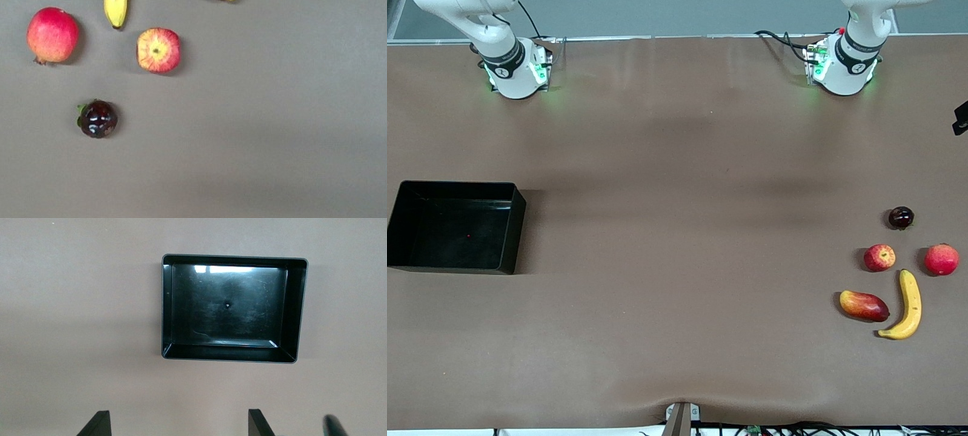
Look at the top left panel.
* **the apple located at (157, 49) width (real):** 64mm
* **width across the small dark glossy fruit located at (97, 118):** 60mm
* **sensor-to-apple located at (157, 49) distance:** 523mm
